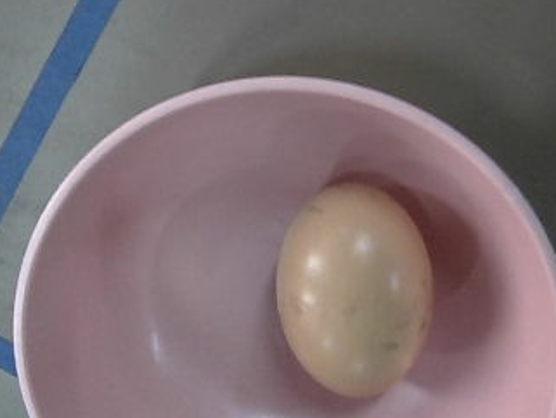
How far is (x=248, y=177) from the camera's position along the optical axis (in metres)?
0.224

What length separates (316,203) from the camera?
212 millimetres

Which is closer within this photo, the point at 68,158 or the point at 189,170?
the point at 189,170

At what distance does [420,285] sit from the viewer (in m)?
0.209

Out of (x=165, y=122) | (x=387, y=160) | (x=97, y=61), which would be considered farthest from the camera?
(x=97, y=61)

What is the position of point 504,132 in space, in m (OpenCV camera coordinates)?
(0.064, -0.022, 0.229)

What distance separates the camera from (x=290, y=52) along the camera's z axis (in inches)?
8.94

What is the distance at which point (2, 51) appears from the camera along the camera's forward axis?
9.19 inches

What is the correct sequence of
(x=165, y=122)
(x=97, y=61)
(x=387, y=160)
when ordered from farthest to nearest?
1. (x=97, y=61)
2. (x=387, y=160)
3. (x=165, y=122)

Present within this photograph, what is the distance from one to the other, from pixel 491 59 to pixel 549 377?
87mm

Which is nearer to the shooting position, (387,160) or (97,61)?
(387,160)

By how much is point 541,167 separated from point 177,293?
112mm

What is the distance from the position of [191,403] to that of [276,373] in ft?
0.089

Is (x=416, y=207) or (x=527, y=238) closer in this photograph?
(x=527, y=238)

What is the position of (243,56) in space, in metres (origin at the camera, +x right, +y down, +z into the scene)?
(-0.010, -0.044, 0.228)

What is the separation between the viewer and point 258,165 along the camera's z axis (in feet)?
0.724

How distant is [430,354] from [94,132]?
118 mm

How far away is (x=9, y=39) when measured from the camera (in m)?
0.232

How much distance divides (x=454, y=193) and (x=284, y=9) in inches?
2.77

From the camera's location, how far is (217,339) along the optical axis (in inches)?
9.59

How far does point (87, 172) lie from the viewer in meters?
0.184

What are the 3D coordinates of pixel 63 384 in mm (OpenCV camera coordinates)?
(-57, 46, 210)

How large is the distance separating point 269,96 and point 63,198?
0.054m
